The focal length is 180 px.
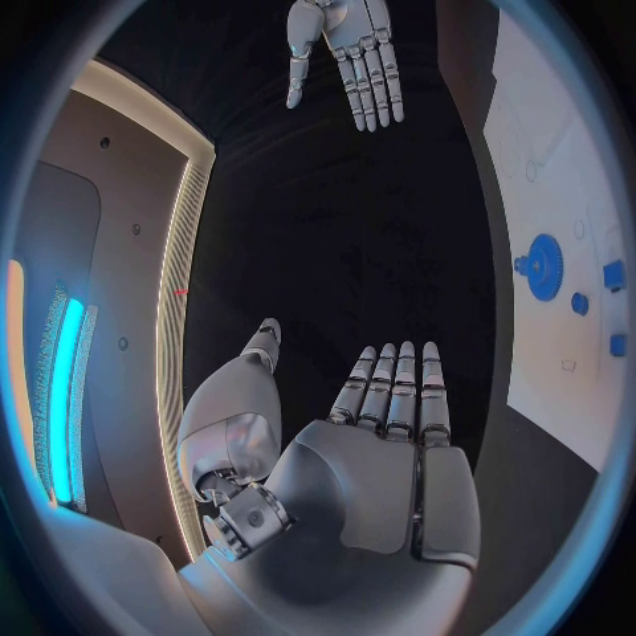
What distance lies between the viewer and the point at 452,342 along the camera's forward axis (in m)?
0.474

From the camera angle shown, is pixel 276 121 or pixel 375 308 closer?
pixel 375 308

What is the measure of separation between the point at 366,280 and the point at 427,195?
36.1 cm

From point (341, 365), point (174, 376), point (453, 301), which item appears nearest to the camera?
point (453, 301)

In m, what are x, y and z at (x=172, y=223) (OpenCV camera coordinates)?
(-1.072, -0.561, 0.976)

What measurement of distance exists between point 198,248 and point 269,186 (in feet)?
2.275

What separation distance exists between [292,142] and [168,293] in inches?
44.40

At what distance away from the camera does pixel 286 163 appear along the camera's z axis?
0.815 metres

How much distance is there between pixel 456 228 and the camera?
0.487m

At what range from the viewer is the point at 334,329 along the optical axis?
684 mm

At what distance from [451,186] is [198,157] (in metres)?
1.733

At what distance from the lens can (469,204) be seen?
1.536 ft

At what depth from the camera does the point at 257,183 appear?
895 mm

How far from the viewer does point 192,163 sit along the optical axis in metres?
1.023

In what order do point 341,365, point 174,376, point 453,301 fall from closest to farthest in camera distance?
point 453,301, point 341,365, point 174,376

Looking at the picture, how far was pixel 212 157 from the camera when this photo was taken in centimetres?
113.6

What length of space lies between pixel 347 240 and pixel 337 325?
0.269 m

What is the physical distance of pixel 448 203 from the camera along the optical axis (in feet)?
1.666

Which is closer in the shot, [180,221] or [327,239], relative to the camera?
[327,239]

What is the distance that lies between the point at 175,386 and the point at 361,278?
4.490ft

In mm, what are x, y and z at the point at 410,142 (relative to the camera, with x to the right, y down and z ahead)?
(379, -598, 560)

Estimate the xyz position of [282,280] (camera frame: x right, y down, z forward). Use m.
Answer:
(-0.167, -0.141, 0.787)
